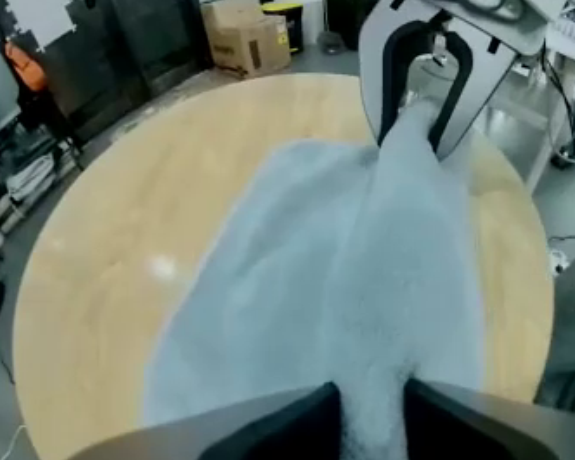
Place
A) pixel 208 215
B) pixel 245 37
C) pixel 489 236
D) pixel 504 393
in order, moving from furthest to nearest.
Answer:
1. pixel 245 37
2. pixel 208 215
3. pixel 489 236
4. pixel 504 393

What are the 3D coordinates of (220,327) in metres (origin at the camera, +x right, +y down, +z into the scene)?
(-0.040, 0.055, 0.149)

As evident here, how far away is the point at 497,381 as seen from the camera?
0.342 feet

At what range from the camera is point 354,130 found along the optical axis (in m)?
0.291

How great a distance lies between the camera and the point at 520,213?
0.169 m

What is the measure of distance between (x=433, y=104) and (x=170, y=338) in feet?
0.829

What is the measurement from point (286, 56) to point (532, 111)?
2204 mm

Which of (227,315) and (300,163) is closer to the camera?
(227,315)

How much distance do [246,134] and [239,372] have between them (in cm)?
28.2

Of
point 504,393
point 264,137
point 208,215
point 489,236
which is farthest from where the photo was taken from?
point 264,137

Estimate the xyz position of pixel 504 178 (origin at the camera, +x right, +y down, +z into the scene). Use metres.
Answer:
(0.206, -0.057, 0.196)

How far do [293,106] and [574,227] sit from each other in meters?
1.410

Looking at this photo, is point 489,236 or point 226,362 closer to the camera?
point 226,362

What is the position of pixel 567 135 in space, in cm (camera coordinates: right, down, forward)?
(183.5, -73.9, 109.5)

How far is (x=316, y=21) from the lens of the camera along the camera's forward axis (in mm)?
2511

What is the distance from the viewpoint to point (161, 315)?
202 millimetres

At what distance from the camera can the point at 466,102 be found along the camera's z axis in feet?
0.441

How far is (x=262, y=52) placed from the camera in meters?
2.153

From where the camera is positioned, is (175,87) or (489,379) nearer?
(489,379)

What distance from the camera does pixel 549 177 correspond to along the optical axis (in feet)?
3.184

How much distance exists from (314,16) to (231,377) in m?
3.361

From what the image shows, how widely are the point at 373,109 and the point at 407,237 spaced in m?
0.111

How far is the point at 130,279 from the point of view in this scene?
234 mm
